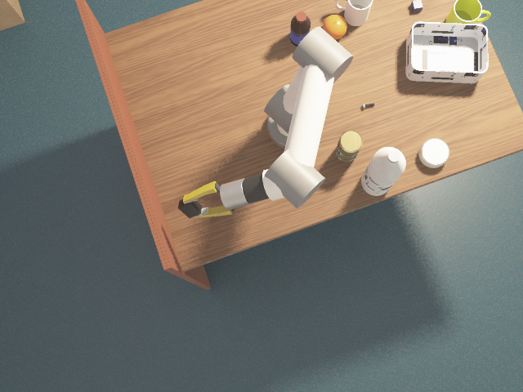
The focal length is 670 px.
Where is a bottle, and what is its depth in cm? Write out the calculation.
Pixel: (383, 171)
Endpoints: (369, 162), (395, 180)
Size in the image = √((395 - 369)² + (180 - 162)²) = 32 px
Physical size ≈ 8.3 cm
Distance from the camera = focal length × physical size / size in the image = 670 × 8.3 / 32 = 173.8 cm
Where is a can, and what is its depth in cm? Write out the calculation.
Pixel: (434, 153)
Endpoints: (423, 163), (445, 142)
Size in the image = √((445 - 423)² + (163 - 142)²) = 30 px
Physical size ≈ 9.0 cm
Distance from the camera = focal length × physical size / size in the image = 670 × 9.0 / 30 = 201.0 cm
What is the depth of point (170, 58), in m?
2.078
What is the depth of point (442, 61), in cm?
205.4
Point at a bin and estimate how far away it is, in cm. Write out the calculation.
Pixel: (446, 52)
Endpoints: (406, 50), (487, 54)
Size in the image = √((487 - 406)² + (54 - 50)²) = 81 px
Physical size ≈ 23.8 cm
Distance from the camera = focal length × physical size / size in the image = 670 × 23.8 / 81 = 196.9 cm
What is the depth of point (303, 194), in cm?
162.1
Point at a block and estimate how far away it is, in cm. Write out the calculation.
Pixel: (189, 208)
Endpoints: (178, 207), (201, 210)
Size in the image = √((201 - 178)² + (210 - 207)²) = 23 px
Physical size ≈ 6.2 cm
Distance from the camera = focal length × physical size / size in the image = 670 × 6.2 / 23 = 180.6 cm
